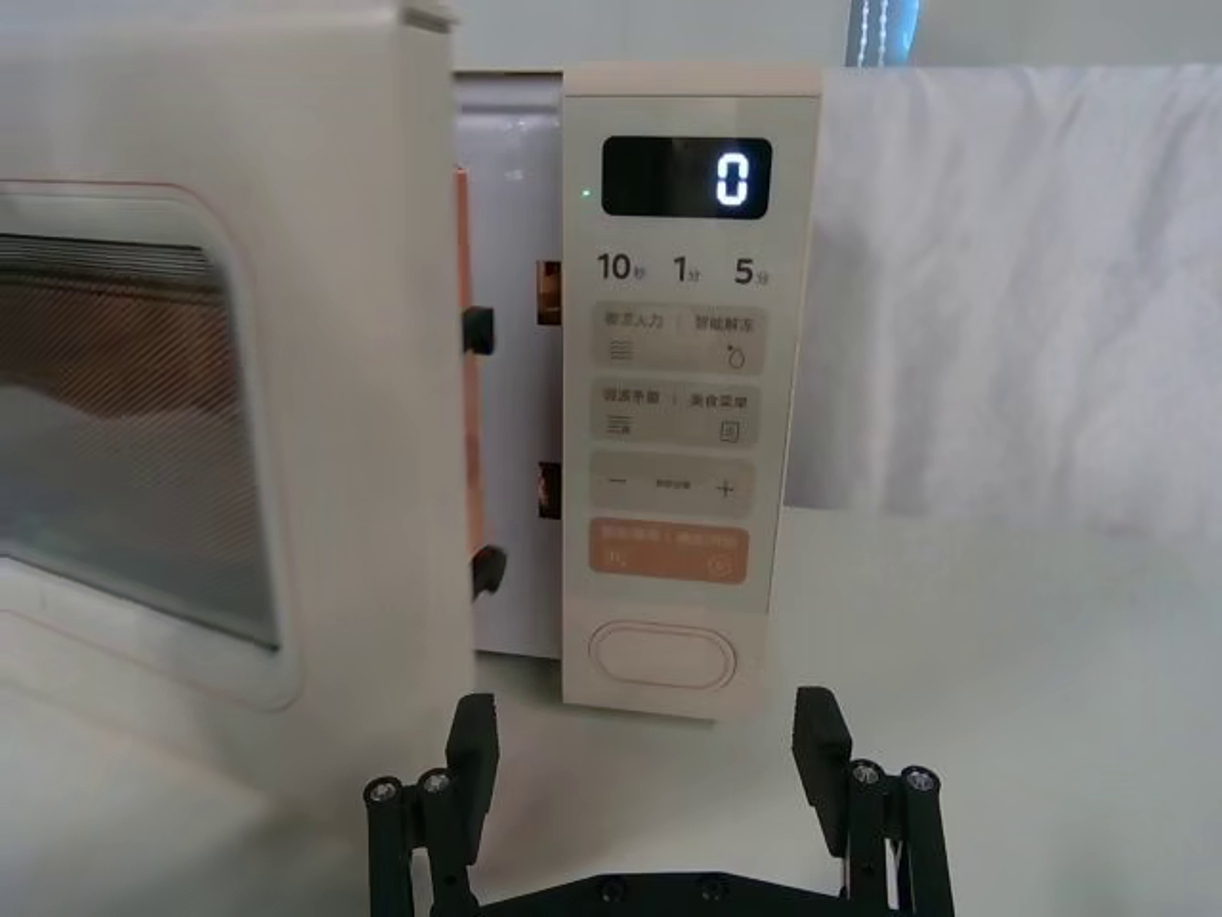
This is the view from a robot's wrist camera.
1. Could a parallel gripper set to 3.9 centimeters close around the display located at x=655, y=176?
yes
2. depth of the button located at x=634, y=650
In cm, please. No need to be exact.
29 centimeters
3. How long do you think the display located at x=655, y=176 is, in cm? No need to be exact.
5 centimeters
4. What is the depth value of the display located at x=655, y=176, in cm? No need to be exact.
24 centimeters
